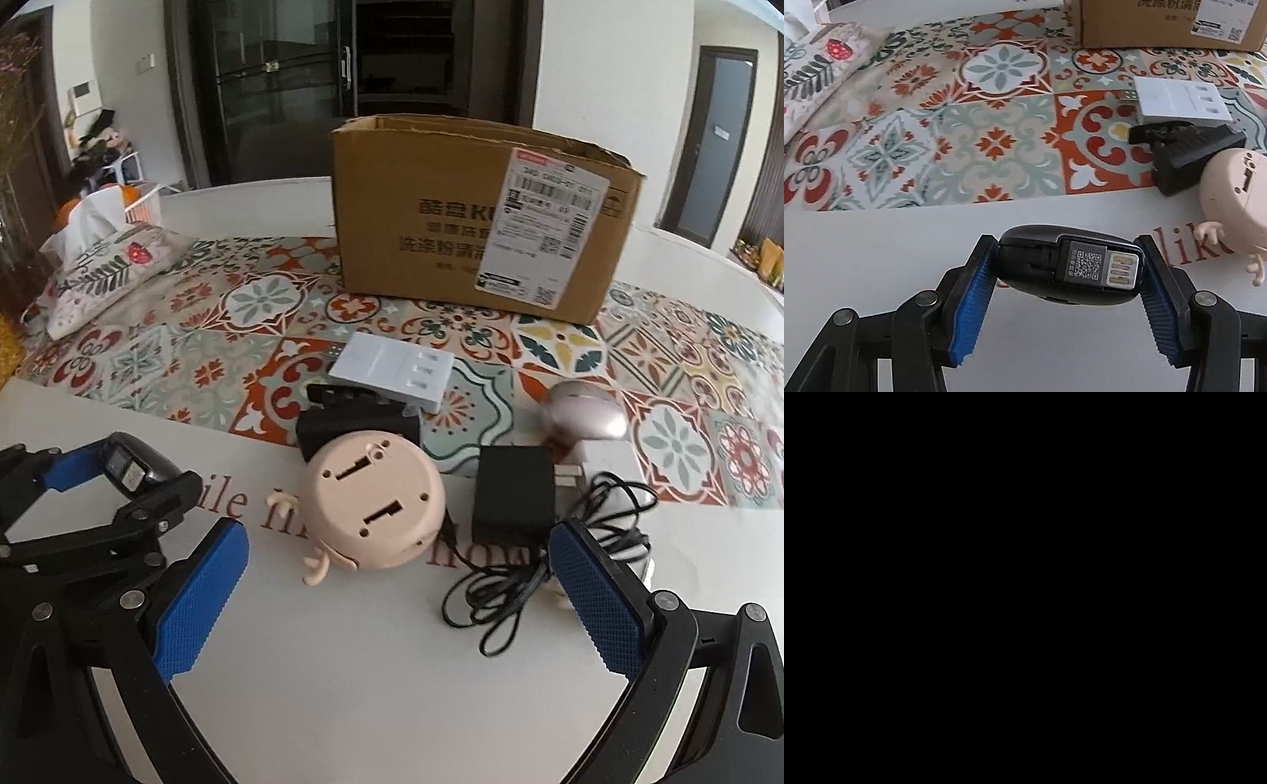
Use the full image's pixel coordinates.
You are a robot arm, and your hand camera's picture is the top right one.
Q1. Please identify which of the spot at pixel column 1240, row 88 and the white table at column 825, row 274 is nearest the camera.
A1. That would be the white table at column 825, row 274.

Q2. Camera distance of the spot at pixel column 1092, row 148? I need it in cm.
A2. About 20.4 centimetres from the camera.

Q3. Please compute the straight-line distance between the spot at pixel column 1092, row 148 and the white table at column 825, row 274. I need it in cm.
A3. Approximately 21.4 centimetres.

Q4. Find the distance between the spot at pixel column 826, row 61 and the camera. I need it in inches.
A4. About 10.3 inches from the camera.

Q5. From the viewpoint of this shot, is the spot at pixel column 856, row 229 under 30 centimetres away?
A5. yes

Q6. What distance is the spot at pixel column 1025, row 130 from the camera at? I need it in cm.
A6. Approximately 22.1 centimetres.

